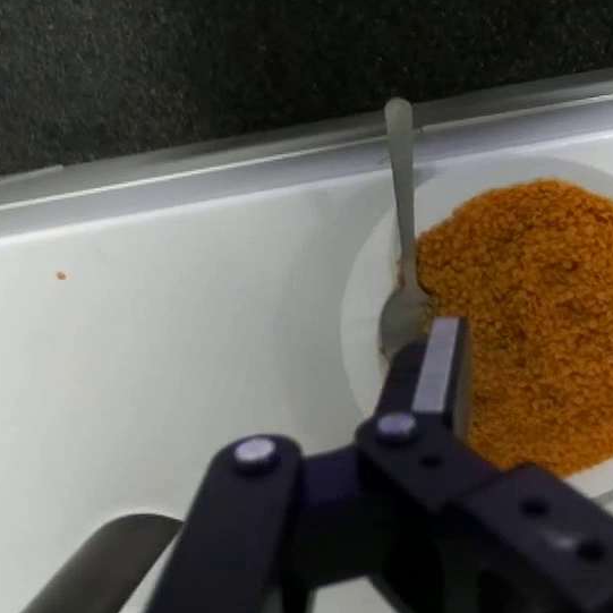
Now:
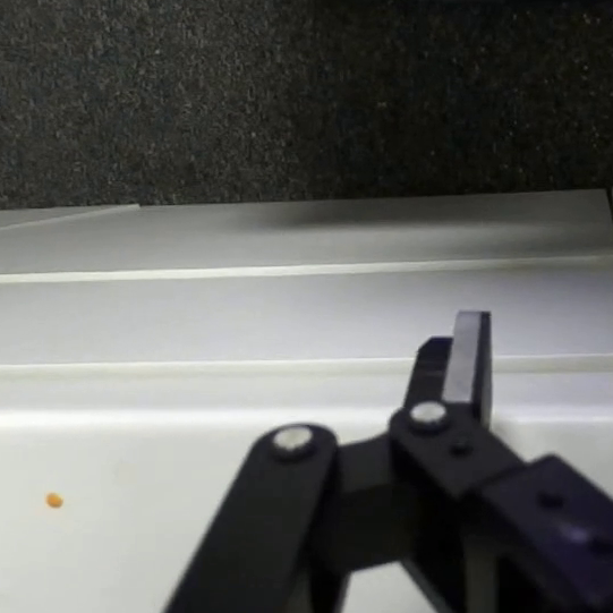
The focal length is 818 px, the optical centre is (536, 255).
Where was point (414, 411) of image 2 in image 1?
on the gripper
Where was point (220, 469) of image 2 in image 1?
[159, 243]
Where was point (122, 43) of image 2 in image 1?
[16, 23]
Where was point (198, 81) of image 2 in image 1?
[93, 48]
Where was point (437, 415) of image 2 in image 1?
on the gripper
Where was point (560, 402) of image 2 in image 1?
[333, 181]
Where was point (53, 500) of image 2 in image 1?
[70, 275]
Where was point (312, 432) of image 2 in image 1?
on the gripper
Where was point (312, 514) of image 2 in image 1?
on the gripper
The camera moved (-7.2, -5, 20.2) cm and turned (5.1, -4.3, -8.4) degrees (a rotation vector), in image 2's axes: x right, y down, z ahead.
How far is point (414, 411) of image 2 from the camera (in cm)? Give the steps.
Match in image 1: it moves with the camera, so can't triangulate
Depth ≈ 11.6 cm
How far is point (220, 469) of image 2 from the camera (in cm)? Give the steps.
Match in image 1: (159, 243)
Lens distortion: small
Corrected for the turn = (159, 243) rotated by (-5.1, 4.3, 8.4) degrees = (231, 266)
Shift in y = 266 - 469 = -203 px
Pixels from centre = 266 - 255 = 11 px
Depth = (focal length · move down - pixels from centre · move ahead) / shift = (818 · (-5) - 11 · 20.2) / (-203) = (-4090 - 222.2) / (-203) = -4312.2 / (-203) = 21.2 cm
